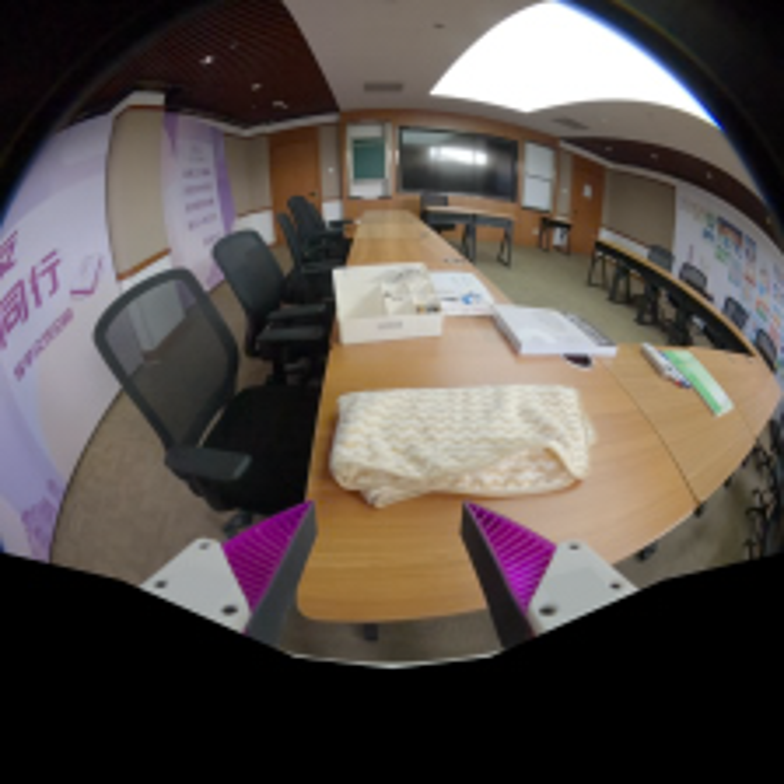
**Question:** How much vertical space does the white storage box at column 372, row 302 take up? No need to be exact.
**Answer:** Around 0.10 m.

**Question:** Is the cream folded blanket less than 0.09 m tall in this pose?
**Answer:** Yes.

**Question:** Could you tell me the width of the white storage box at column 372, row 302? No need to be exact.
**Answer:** Around 0.21 m.

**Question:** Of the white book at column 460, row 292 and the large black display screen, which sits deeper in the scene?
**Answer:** The large black display screen.

